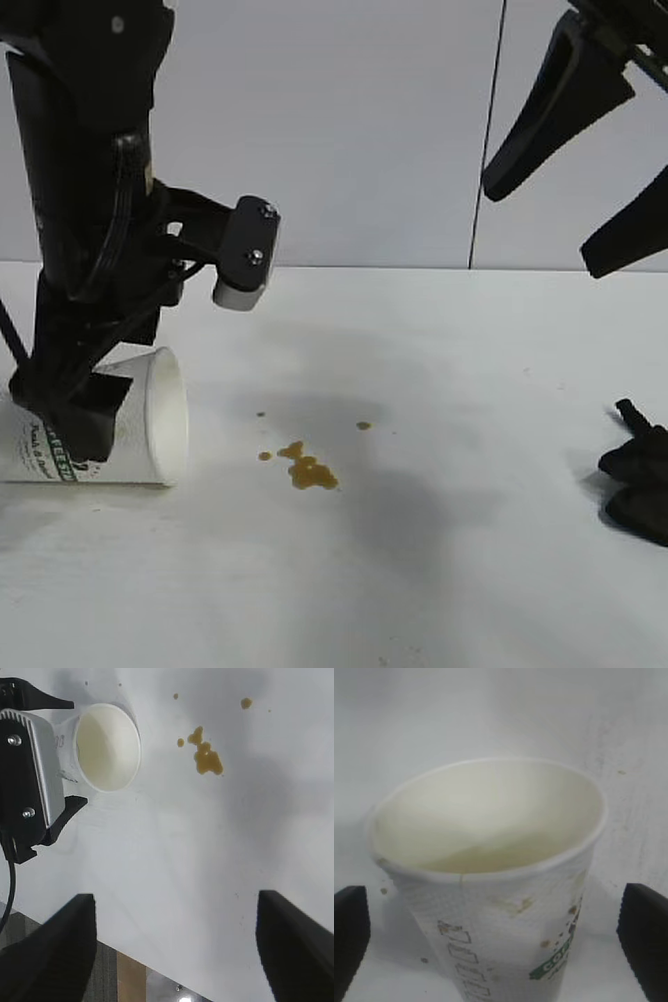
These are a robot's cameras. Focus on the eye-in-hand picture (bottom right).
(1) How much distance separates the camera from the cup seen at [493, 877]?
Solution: 99 mm
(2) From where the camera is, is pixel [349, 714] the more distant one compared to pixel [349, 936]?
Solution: yes
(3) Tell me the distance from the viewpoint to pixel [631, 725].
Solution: 147 mm
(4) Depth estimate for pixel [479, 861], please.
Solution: 175 mm
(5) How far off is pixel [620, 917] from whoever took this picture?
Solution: 126 mm
